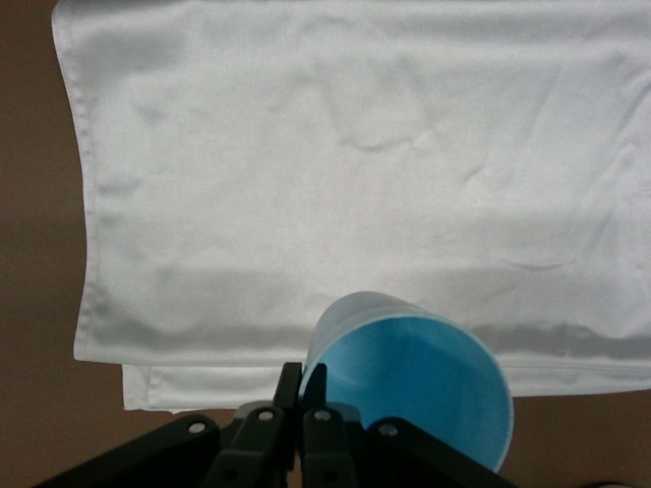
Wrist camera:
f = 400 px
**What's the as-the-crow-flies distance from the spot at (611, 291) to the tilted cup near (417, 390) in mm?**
Just about 267 millimetres.

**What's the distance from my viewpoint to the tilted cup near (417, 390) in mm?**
Estimated at 197 millimetres.

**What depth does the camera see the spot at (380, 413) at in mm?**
The depth is 203 millimetres.

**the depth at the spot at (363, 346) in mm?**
Depth: 222 millimetres.

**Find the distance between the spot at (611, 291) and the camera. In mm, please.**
356 millimetres from the camera.

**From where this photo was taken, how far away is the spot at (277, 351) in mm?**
Depth: 353 millimetres.

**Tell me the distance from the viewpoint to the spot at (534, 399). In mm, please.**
370 millimetres from the camera.

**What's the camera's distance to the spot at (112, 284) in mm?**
It's 350 millimetres away.

